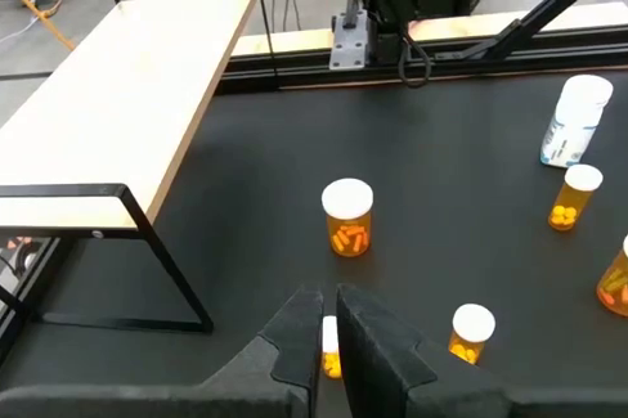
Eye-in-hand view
Relative to the jaws and in their own frame, the white bottle at (588,89) is 27 cm to the right, 5 cm up and 32 cm forward.
Measured along the approach axis, the fingertips are short of the white cap at (349,193) by 27 cm.
To line the gripper up with the white cap at (349,193), it needs to move 4 cm to the right.
